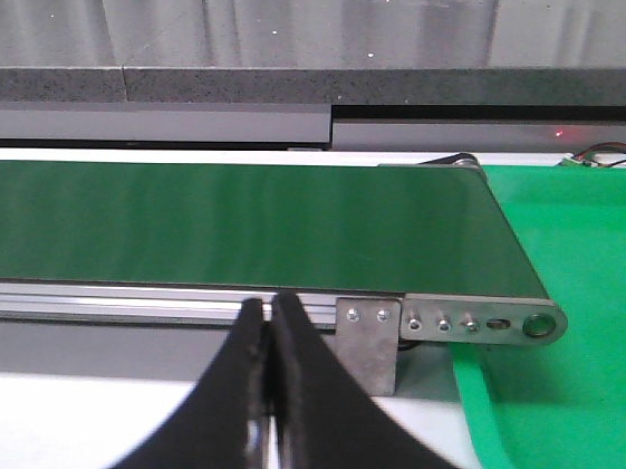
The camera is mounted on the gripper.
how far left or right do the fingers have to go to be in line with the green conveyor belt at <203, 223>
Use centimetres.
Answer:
left by 4.2 cm
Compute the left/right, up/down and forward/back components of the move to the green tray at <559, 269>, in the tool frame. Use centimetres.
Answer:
right by 20.8 cm, down by 12.1 cm and forward by 24.7 cm
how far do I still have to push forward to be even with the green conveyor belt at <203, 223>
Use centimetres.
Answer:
21.8 cm
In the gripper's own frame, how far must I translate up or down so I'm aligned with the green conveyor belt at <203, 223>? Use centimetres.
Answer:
down by 7.1 cm
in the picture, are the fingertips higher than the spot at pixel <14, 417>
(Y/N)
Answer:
Y
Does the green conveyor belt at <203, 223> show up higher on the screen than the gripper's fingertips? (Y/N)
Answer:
Y
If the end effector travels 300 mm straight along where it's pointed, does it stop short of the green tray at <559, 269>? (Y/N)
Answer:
N
